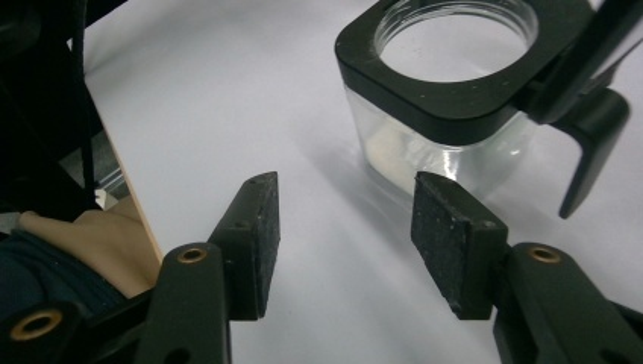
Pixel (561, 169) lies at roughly 0.17 m from the camera.
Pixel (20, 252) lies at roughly 0.25 m from the camera.
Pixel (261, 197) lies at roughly 0.09 m from the camera.
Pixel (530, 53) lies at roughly 0.11 m from the camera.
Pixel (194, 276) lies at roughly 0.06 m from the camera.
